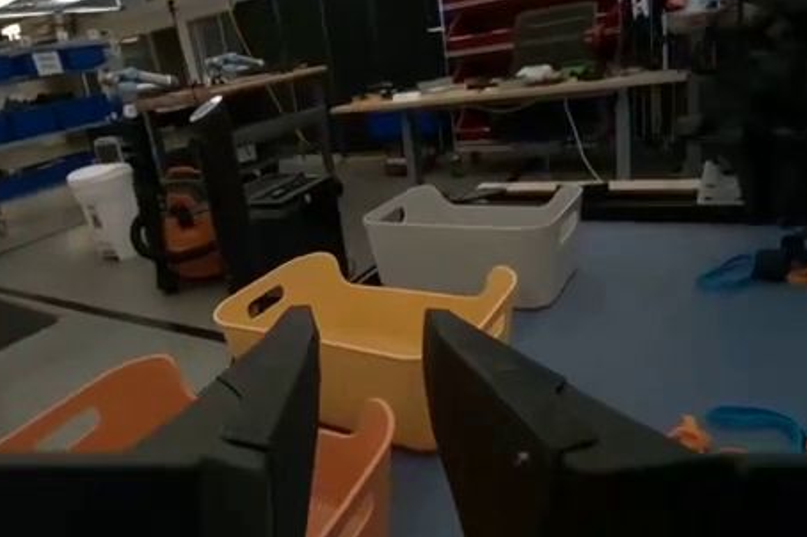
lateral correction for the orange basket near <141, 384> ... Left.
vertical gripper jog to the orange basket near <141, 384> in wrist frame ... Down by 16.5 cm.
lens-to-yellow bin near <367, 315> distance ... 50.5 cm.
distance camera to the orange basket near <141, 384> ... 37.8 cm.
